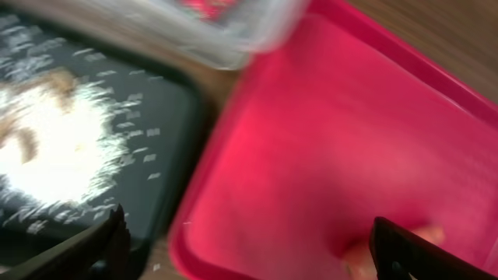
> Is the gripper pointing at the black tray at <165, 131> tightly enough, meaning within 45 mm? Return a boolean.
false
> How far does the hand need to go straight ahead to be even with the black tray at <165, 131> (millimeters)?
139 mm
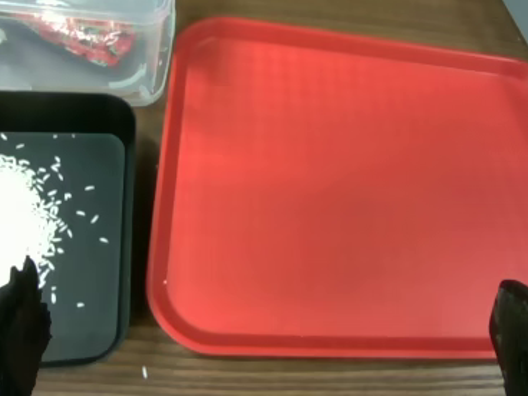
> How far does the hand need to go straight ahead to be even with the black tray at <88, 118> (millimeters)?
257 mm
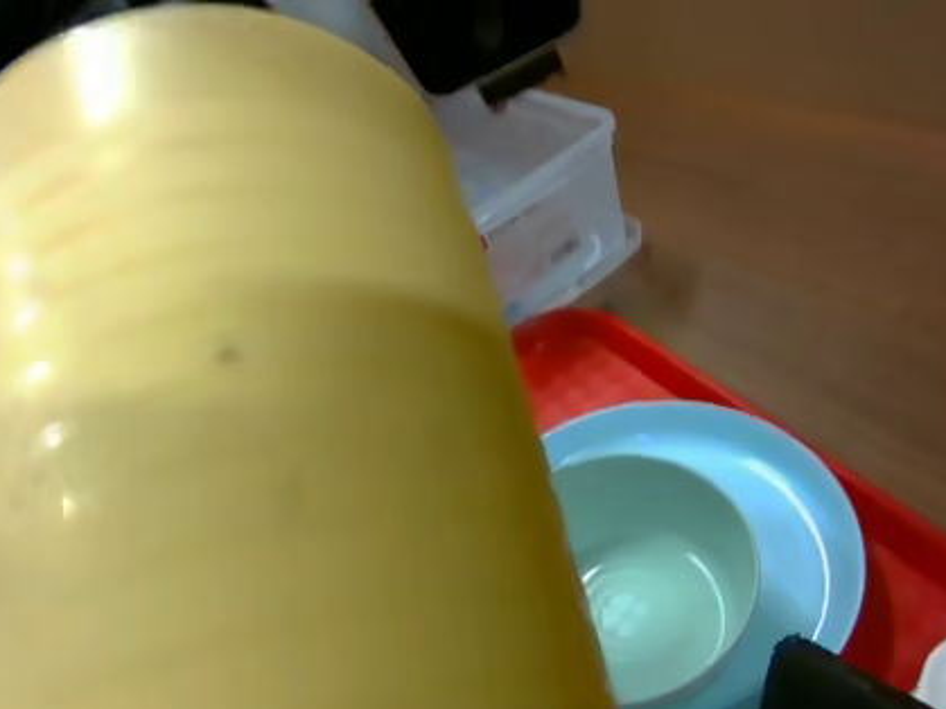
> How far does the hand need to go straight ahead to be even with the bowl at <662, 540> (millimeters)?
228 mm
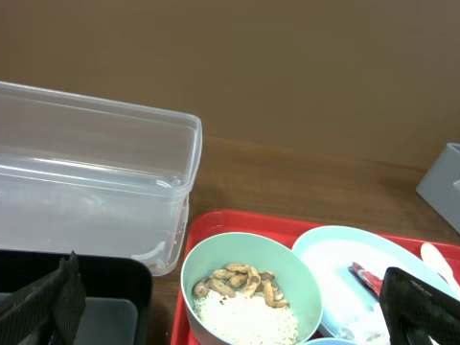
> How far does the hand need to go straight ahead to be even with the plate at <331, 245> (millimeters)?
233 mm
